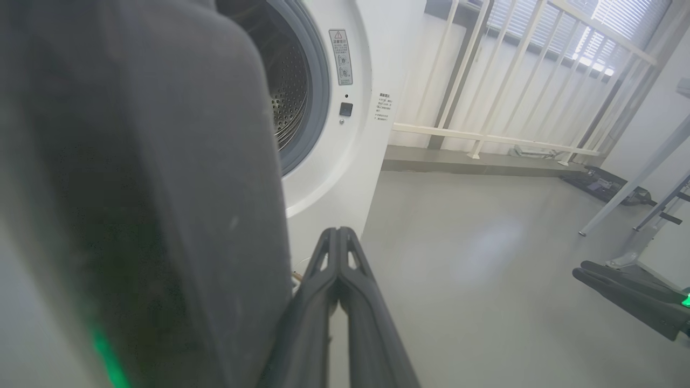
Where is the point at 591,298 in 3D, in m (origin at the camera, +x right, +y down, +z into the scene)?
(0.798, 0.354, 0.829)

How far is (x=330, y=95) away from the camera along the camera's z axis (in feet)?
1.451

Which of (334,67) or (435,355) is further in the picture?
(435,355)

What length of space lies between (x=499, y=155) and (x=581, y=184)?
2.065ft

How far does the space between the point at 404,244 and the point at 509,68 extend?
1212mm

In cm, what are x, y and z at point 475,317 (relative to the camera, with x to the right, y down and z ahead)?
(34.6, 33.6, 69.1)

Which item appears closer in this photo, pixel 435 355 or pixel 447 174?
pixel 435 355

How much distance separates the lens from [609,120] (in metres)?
1.920

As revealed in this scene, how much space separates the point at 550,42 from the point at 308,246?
5.691ft

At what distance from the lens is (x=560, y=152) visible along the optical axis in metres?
1.932

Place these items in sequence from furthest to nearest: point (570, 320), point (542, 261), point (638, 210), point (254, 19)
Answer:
point (638, 210)
point (542, 261)
point (570, 320)
point (254, 19)

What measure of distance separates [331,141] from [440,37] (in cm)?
117.3

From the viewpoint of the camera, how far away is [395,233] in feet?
3.123

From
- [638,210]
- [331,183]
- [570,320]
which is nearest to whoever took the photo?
[331,183]

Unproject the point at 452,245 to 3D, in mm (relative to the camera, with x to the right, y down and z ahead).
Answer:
(386, 201, 945)

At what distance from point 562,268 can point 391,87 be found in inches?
38.67

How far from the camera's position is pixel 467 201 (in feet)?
4.164

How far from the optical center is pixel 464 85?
144.3 cm

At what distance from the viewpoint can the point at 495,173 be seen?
1.623 m

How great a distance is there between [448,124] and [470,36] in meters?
0.462

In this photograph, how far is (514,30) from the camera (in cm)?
133.8

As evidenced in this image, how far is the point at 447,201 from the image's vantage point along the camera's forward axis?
123.3cm

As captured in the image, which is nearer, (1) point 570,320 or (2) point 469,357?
(2) point 469,357
